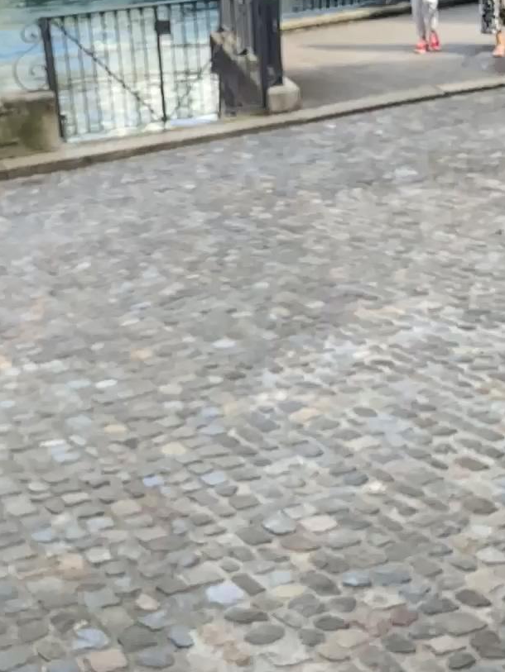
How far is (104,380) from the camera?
494cm

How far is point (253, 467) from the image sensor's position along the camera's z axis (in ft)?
13.4

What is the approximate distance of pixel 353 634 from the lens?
302cm

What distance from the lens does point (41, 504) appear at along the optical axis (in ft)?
12.9

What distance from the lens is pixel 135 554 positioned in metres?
3.54
